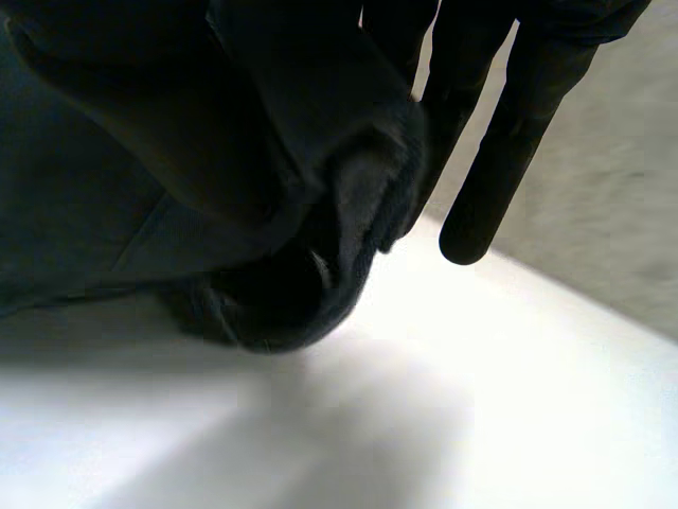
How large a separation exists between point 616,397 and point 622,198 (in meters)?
0.309

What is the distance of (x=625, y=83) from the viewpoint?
1.678ft

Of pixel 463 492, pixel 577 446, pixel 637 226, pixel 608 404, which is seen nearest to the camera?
pixel 463 492

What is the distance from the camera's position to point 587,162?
1.792 ft

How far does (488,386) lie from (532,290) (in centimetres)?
27.3

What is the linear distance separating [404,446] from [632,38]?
1.851ft

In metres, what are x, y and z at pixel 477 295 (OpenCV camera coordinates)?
(0.145, 0.045, 0.427)

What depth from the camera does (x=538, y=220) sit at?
590mm

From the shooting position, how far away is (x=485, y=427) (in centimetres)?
24.1

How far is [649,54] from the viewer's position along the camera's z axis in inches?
19.46

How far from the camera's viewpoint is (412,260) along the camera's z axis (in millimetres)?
471

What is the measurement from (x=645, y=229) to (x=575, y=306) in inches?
5.27

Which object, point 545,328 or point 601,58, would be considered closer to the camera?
point 545,328

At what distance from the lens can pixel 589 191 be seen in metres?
0.549

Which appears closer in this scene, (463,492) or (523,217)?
(463,492)

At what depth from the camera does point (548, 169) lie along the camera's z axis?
0.575 m

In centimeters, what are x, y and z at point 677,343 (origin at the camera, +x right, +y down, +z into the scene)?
(42.4, 11.4, 51.2)

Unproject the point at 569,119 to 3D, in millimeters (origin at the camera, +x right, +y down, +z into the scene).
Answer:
(312, -176, 552)

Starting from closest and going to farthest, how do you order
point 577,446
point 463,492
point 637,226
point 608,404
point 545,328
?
point 463,492, point 577,446, point 608,404, point 545,328, point 637,226

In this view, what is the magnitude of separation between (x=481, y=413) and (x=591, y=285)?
0.406 meters

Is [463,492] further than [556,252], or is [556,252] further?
[556,252]

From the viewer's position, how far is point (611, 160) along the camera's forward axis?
0.530m
